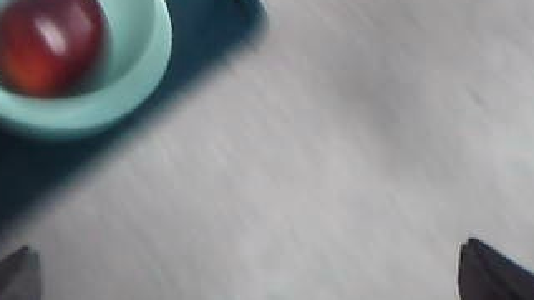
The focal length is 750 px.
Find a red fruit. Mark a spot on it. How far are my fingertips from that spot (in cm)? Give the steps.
Where the fingertips would meet: pixel (258, 264), depth ~ 12.3 cm
Red fruit: pixel (47, 37), depth ~ 37.3 cm
Ahead = object depth - fingertip depth = 37.3 - 12.3 = 25.0 cm
Right of the fingertips ~ -10.3 cm
Down from the fingertips ~ -5.3 cm
Total distance = sqrt(ahead**2 + right**2 + down**2) = sqrt(25.0**2 + (-10.3)**2 + (-5.3)**2) = 27.6 cm
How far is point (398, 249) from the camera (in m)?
0.446
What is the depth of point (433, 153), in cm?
49.3
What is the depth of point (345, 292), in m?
0.419
